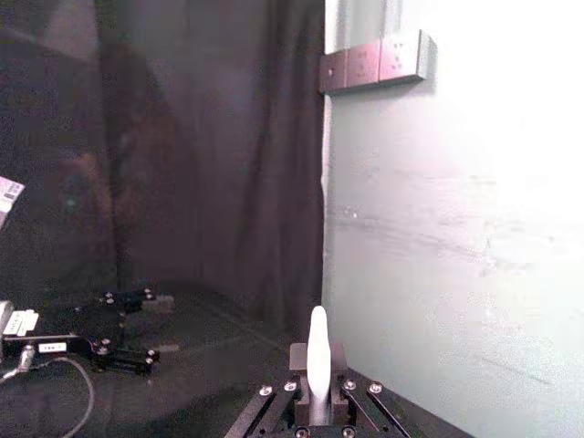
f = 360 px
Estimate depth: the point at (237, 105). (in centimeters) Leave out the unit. 86.8
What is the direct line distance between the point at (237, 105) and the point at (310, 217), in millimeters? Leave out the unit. 331
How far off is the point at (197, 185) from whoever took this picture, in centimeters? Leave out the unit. 87.0
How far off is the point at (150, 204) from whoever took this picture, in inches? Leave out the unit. 32.7
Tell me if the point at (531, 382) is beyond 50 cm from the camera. yes
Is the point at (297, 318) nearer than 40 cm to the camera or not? no
